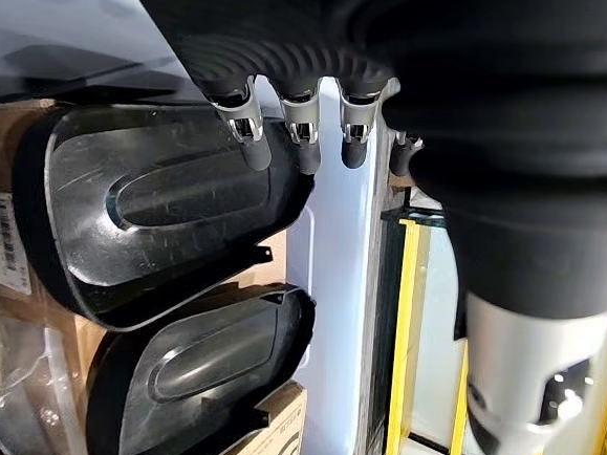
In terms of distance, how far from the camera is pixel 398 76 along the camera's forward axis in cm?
6.4

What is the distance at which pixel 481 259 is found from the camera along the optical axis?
5.9cm

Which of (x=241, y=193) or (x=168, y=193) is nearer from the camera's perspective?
(x=168, y=193)

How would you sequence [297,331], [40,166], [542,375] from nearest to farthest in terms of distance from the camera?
[542,375]
[40,166]
[297,331]

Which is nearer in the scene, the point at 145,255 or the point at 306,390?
the point at 145,255

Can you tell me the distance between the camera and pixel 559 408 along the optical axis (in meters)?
0.060

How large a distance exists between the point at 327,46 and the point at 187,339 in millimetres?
301

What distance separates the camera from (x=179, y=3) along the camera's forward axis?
0.072 metres

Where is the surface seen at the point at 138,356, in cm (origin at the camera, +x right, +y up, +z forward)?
(-11.8, -9.3, 24.2)

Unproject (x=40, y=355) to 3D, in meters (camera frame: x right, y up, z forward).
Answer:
(-0.207, -0.102, 0.269)

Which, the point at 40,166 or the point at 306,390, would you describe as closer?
the point at 40,166

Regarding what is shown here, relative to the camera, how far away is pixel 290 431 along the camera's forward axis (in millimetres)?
436

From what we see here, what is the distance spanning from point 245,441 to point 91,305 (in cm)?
23.7

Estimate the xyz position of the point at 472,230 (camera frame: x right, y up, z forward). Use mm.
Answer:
(31, 0, 58)

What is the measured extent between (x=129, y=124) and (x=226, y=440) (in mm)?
322

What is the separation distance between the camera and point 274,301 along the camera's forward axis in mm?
403

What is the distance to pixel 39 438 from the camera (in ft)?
0.908

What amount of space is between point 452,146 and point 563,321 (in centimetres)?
3.6

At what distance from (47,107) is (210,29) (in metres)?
0.206

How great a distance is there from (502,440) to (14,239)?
0.333 m

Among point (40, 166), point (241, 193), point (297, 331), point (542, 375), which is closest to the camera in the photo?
point (542, 375)

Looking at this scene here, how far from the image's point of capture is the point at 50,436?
0.272 meters

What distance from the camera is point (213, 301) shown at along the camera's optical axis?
340 millimetres
